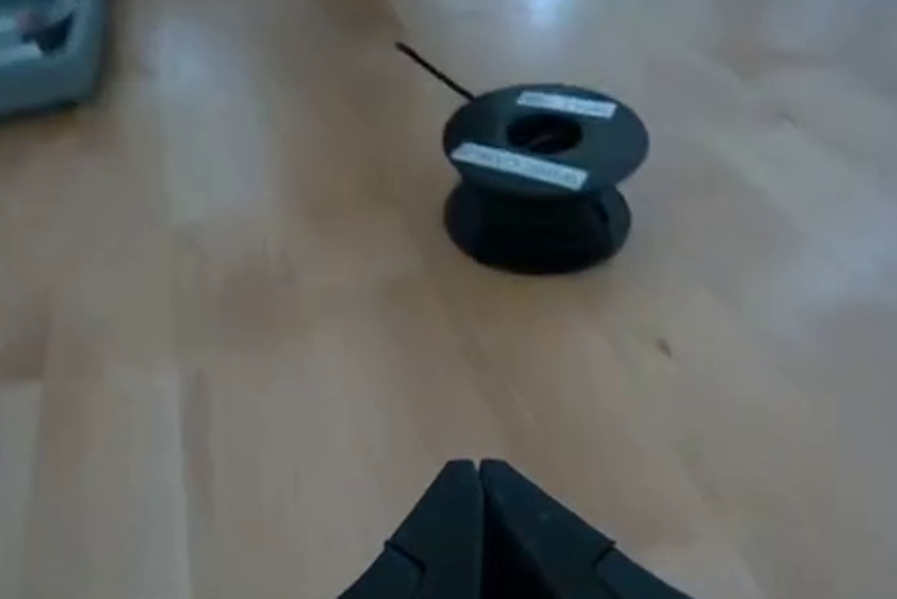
How much jaw opening does the small round black spool require?
Answer: approx. 5.2 centimetres
Work out how far the small round black spool is from the camera's viewpoint.
Answer: approx. 21.8 centimetres
